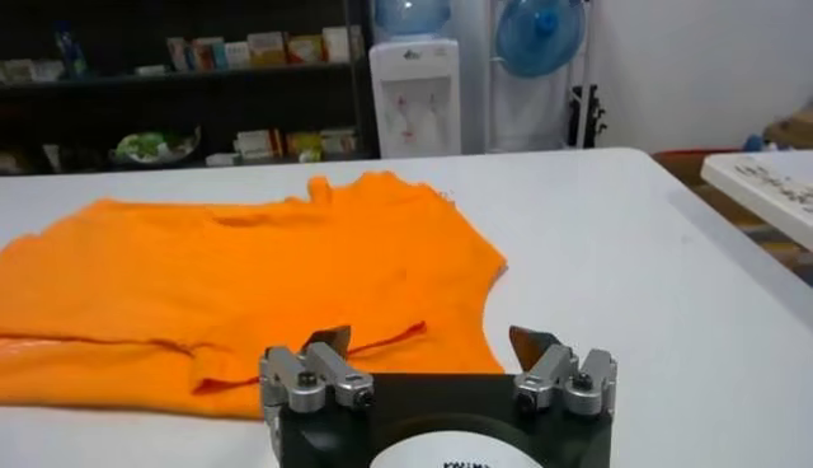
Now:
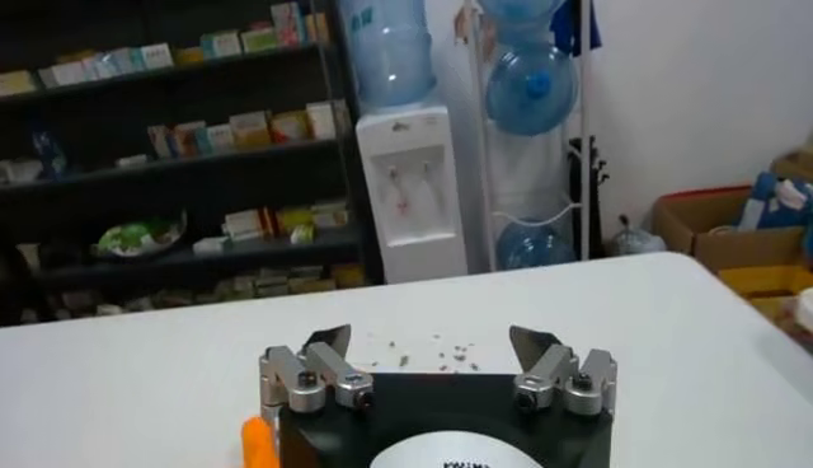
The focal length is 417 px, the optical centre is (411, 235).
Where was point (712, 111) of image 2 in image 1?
[714, 71]
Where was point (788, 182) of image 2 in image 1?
[773, 145]
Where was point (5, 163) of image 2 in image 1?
[27, 62]
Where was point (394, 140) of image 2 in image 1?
[404, 67]
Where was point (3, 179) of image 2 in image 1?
[25, 77]
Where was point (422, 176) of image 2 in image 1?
[428, 106]
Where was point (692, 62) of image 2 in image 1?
[703, 20]
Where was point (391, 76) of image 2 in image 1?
[407, 4]
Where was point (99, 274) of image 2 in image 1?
hidden
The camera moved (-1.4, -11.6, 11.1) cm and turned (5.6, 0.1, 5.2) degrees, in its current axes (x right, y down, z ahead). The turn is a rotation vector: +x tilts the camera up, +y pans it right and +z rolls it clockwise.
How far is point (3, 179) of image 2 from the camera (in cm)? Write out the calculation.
Match in image 1: (25, 77)
Lens distortion: small
With the camera's turn undone = (25, 77) rotated by (-5.6, -0.1, -5.2) degrees = (24, 156)
Shift in y = 156 - 179 = -23 px
Pixels from centre = 156 - 235 = -79 px
Depth = (focal length * move down - pixels from centre * move ahead) / shift = (417 * (-11.6) - (-79) * 11.1) / (-23) = (-4837.2 - (-876.9)) / (-23) = -3960.3 / (-23) = 172.2 cm
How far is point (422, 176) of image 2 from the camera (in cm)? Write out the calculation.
Match in image 1: (428, 106)
Lens distortion: small
With the camera's turn undone = (428, 106) rotated by (-5.6, -0.1, -5.2) degrees = (417, 148)
Shift in y = 148 - 176 = -28 px
Pixels from centre = 148 - 235 = -87 px
Depth = (focal length * move down - pixels from centre * move ahead) / shift = (417 * (-11.6) - (-87) * 11.1) / (-28) = (-4837.2 - (-965.7)) / (-28) = -3871.5 / (-28) = 138.3 cm
